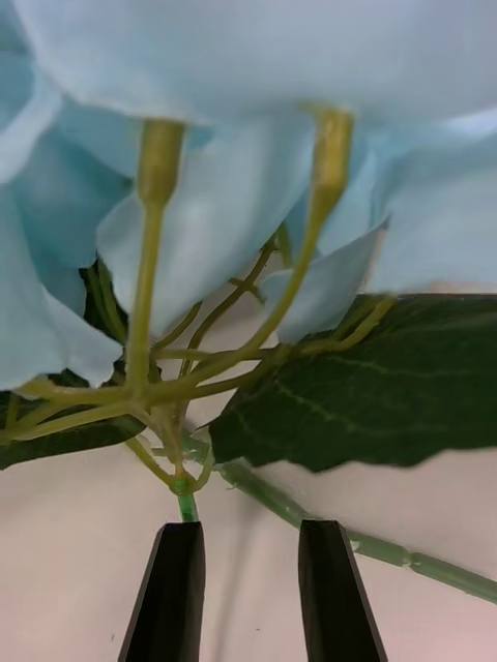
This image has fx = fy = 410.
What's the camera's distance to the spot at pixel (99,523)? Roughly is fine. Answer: 13 centimetres.
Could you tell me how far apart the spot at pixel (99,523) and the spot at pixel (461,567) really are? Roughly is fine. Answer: 11 centimetres.
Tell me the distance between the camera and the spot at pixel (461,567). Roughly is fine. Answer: 12 centimetres.
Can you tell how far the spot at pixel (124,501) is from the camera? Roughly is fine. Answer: 13 centimetres.
